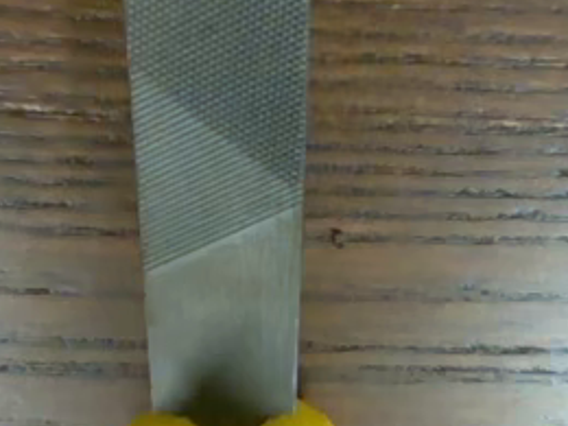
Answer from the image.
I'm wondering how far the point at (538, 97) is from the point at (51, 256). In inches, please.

2.2 inches.

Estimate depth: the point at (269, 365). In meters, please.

0.078 meters.

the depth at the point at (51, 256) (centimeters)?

7.9 centimeters.

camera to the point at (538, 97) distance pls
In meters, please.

0.075 meters.

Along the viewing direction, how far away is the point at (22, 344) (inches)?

3.3 inches.

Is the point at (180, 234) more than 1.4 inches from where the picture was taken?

Yep.

